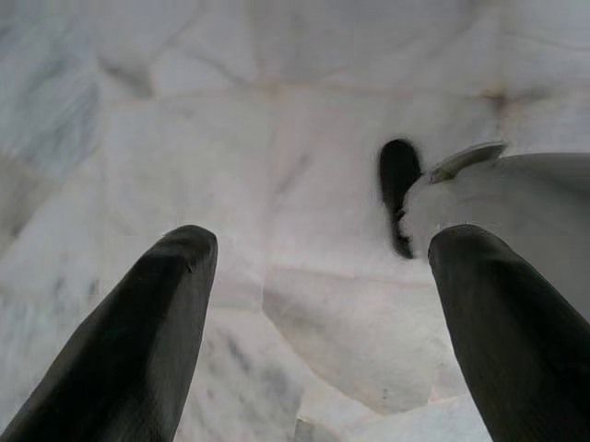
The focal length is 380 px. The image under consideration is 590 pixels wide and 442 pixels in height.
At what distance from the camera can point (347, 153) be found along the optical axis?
0.604 meters

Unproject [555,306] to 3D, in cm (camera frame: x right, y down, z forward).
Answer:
(4.4, 1.5, 6.3)

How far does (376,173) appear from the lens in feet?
1.978

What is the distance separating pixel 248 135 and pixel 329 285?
288 mm

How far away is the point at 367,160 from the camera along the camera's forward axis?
600mm

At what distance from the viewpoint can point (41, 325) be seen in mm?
755

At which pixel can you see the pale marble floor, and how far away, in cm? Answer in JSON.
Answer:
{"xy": [277, 138], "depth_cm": 61.7}

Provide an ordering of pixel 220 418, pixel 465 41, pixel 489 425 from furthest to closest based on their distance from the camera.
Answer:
pixel 220 418
pixel 465 41
pixel 489 425

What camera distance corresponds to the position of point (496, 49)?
554 millimetres

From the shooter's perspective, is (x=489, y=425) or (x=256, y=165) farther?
(x=256, y=165)

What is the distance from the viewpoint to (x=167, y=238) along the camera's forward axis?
0.293 ft

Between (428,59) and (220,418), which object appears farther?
(220,418)

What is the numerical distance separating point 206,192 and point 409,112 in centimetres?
35.9

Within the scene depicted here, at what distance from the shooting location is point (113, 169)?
669 mm

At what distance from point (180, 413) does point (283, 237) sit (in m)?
0.563

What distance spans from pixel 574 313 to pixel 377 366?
634mm

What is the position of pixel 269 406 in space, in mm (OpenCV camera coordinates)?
(-54, 343, 684)

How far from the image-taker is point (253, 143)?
62.5cm
